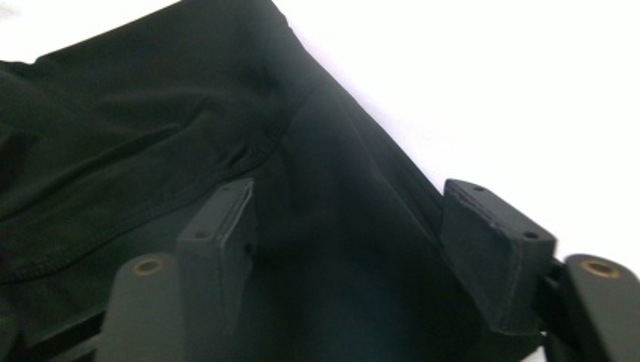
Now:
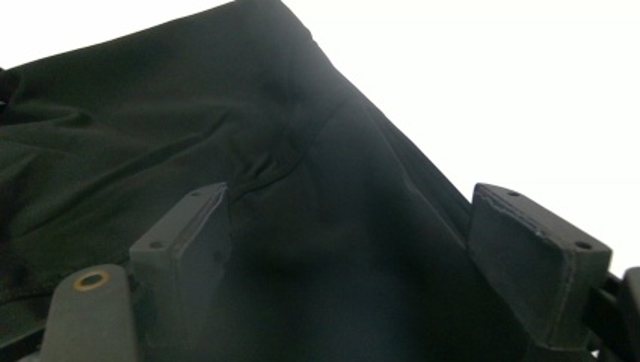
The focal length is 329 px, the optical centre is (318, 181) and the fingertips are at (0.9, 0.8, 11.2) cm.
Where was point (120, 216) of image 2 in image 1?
[94, 207]
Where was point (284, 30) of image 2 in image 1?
[260, 17]
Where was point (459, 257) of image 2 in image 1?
[424, 246]
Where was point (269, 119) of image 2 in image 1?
[244, 108]
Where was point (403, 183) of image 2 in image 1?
[371, 171]
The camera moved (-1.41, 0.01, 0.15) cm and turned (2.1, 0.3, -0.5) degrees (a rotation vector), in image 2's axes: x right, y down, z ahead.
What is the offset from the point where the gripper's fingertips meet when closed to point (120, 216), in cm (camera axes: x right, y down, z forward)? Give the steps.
Match in image 1: (94, 207)
Lens distortion: small
With the camera's turn undone = (94, 207) rotated by (-2.1, -0.3, 0.5) degrees = (90, 217)
Shift in x = 90 - 120 = -30 px
Pixels from centre = 90 - 318 = -228 px
Depth = (focal length × move right - pixels from centre × move ahead) / shift = (329 × (-1.41) - (-228) × 0.15) / (-30) = (-463.89 - (-34.2)) / (-30) = -429.69 / (-30) = 14.3 cm
Right of the camera = (x - centre x) × depth / focal length = (120 - 318) × 14.3 / 329 = -8.6 cm
Down from the camera = (y - centre y) × depth / focal length = (216 - 181) × 14.3 / 329 = 1.5 cm
From the fingertips = (right, down, depth) - fingertips = (-8.6, 1.5, 14.3) - (0.9, 0.8, 11.2) = (-9.5, 0.7, 3.1) cm
Between the fingers? no
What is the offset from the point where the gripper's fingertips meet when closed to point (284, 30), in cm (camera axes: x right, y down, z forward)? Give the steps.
Match in image 1: (260, 17)
Lens distortion: small
With the camera's turn undone = (260, 17) rotated by (-2.1, -0.3, 0.5) degrees = (261, 31)
Shift in x = 261 - 284 = -23 px
Pixels from centre = 261 - 318 = -57 px
Depth = (focal length × move right - pixels from centre × move ahead) / shift = (329 × (-1.41) - (-57) × 0.15) / (-23) = (-463.89 - (-8.55)) / (-23) = -455.34 / (-23) = 19.8 cm
Right of the camera = (x - centre x) × depth / focal length = (284 - 318) × 19.8 / 329 = -2.0 cm
Down from the camera = (y - centre y) × depth / focal length = (30 - 181) × 19.8 / 329 = -9.1 cm
From the fingertips = (right, down, depth) - fingertips = (-2.0, -9.1, 19.8) - (0.9, 0.8, 11.2) = (-2.9, -9.9, 8.6) cm
Between the fingers? no
